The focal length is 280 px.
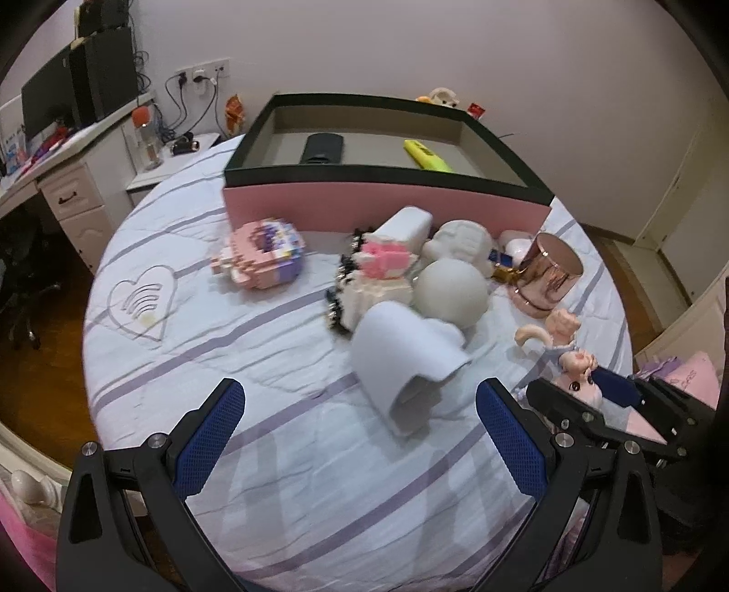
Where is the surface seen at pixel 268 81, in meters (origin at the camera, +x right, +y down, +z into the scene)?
(-0.364, -0.884, 0.841)

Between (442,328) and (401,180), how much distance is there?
0.11 m

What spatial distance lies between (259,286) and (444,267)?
114 mm

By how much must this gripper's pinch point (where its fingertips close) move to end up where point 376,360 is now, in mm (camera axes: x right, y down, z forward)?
(8, -7, -5)

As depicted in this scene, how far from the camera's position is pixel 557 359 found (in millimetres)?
133

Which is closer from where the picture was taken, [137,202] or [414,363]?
[414,363]

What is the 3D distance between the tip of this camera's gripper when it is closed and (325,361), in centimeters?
2.9

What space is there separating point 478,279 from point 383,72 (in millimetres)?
1161

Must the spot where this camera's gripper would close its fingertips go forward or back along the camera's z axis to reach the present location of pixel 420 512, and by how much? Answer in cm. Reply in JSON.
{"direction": "back", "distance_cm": 2.3}

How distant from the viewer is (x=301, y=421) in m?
0.13

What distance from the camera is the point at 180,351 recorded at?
0.14 meters

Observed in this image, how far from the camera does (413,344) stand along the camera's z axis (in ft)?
0.38

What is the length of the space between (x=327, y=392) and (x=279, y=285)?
0.08 meters

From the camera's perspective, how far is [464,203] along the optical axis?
20.3 cm

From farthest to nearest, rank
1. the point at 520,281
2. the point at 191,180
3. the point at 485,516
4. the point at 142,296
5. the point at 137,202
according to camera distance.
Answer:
the point at 137,202 > the point at 191,180 > the point at 520,281 > the point at 142,296 > the point at 485,516

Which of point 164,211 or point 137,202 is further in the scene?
point 137,202

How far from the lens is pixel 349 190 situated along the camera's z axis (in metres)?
0.19

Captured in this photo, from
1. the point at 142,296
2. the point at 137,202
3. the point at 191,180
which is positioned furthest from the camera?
the point at 137,202

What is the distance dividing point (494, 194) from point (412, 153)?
0.489ft

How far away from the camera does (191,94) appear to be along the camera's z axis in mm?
779

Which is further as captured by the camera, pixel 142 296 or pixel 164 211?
pixel 164 211

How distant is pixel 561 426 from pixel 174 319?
0.23 m

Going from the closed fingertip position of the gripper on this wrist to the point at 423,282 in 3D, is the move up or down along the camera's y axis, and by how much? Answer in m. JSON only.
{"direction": "up", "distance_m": 0.045}

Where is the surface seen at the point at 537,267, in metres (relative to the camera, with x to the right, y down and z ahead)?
(0.127, -0.022, 0.168)

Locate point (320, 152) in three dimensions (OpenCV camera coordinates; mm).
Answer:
(-40, -156, 268)

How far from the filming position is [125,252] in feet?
0.60

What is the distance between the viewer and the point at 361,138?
0.33 m
